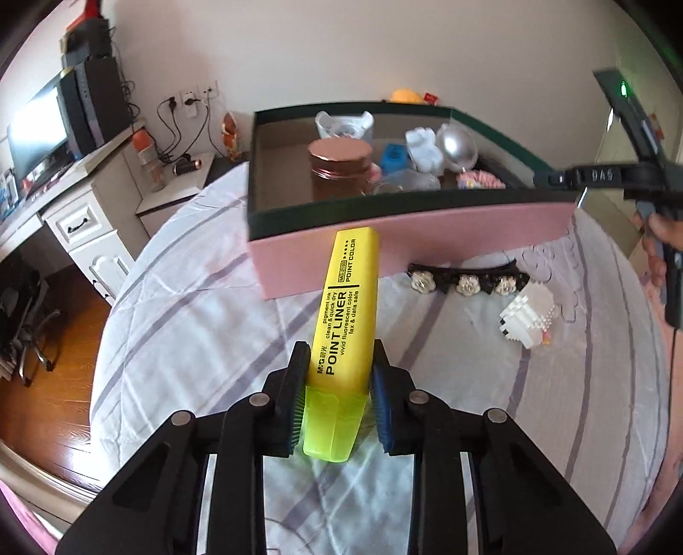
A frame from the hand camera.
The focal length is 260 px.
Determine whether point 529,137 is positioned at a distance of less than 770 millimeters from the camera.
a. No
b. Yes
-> a
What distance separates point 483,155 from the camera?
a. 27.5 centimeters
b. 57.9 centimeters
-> a
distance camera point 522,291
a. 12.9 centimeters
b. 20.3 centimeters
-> a
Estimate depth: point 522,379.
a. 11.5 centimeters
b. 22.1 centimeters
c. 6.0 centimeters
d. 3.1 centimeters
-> a
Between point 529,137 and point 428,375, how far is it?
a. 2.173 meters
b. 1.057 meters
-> a
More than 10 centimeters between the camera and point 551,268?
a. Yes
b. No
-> a
